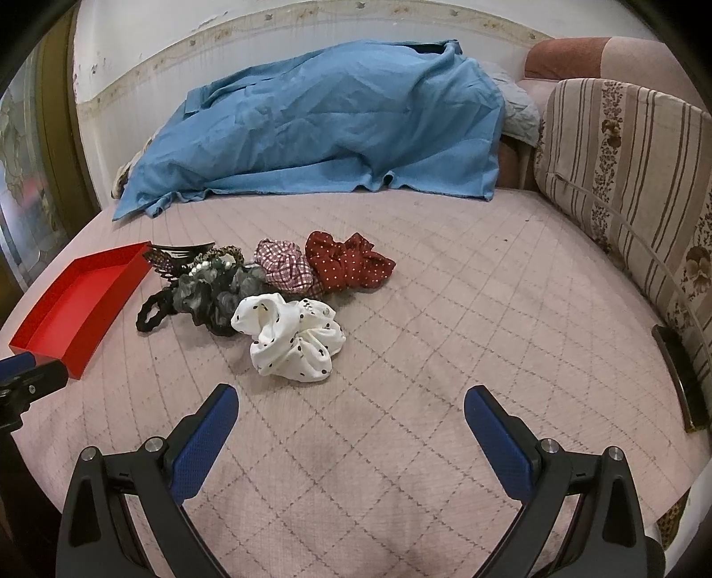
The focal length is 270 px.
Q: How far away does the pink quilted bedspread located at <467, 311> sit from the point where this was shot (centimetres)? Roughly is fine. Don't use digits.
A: Twenty-four centimetres
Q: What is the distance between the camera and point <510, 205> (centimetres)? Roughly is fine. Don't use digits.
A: Forty-five centimetres
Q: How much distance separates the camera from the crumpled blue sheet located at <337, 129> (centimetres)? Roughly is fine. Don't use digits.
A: Forty-seven centimetres
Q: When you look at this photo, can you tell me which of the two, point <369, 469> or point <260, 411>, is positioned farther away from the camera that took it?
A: Point <260, 411>
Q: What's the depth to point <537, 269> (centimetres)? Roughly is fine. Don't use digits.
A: Twenty-nine centimetres
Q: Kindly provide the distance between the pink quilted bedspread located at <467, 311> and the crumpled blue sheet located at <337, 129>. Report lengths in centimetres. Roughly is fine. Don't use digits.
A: Forty-five centimetres
